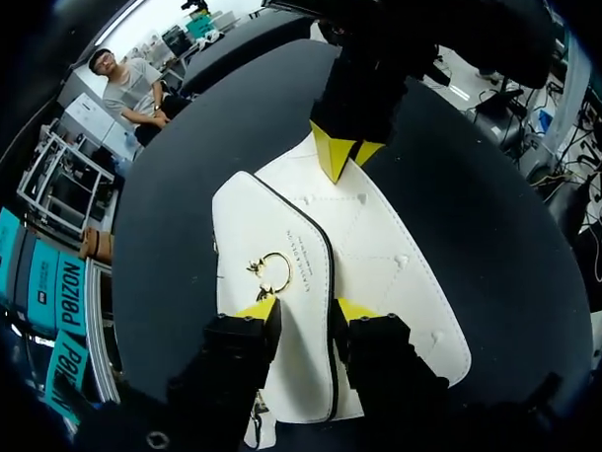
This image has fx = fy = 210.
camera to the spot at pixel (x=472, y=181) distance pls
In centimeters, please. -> 14.5 cm
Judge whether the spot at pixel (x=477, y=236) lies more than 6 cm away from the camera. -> yes
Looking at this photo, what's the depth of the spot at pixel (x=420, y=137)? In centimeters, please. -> 18.0 cm
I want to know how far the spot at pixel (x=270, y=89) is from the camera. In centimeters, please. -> 31.8 cm
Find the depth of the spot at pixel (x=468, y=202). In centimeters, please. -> 14.1 cm
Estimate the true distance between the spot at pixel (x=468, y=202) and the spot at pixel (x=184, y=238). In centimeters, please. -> 32.9 cm
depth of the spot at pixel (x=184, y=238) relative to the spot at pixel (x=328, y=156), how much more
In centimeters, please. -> 12.2 cm
